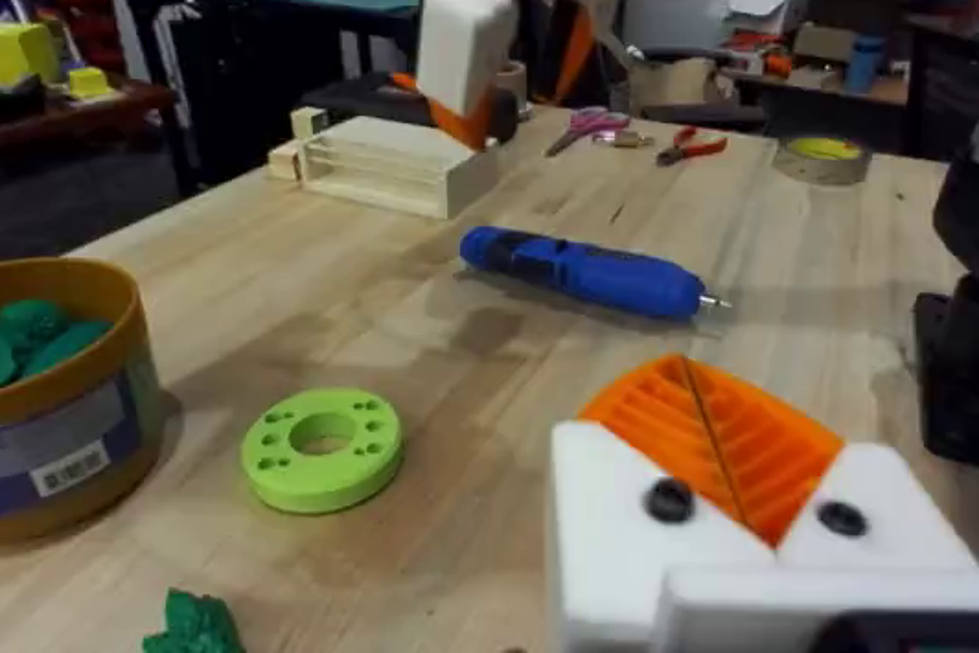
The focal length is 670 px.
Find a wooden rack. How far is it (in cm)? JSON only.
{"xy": [389, 166], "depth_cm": 69.8}
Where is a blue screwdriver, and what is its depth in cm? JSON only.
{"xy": [580, 276], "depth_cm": 52.4}
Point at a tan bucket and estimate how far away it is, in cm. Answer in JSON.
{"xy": [48, 414], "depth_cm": 30.6}
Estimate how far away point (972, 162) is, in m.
0.378
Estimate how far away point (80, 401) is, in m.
0.316
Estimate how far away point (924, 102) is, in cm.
156.2
